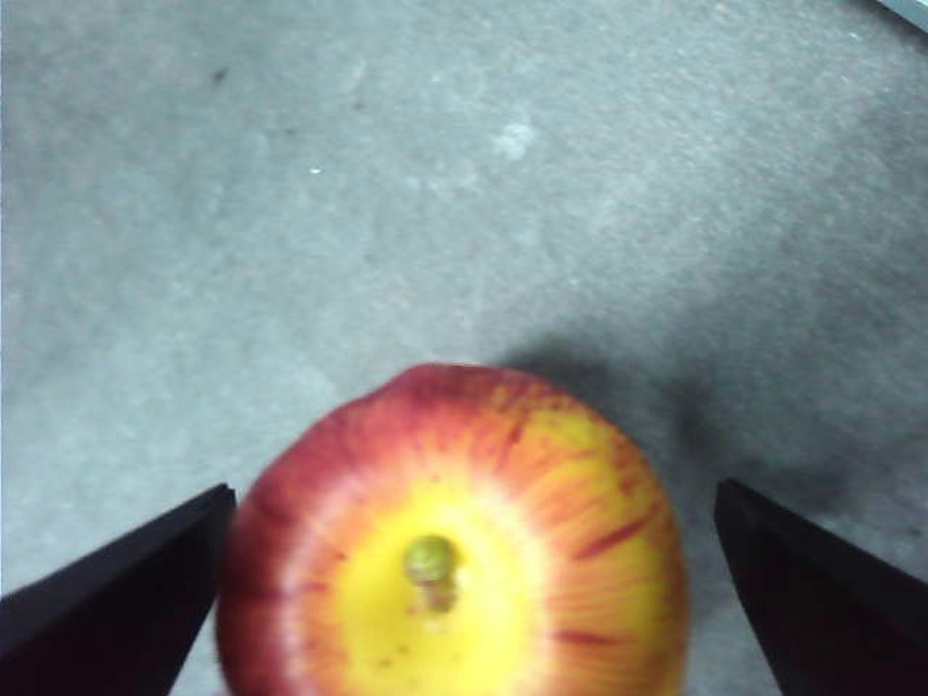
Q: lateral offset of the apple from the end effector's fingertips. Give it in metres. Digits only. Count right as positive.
-0.003

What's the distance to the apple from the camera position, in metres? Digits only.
0.086

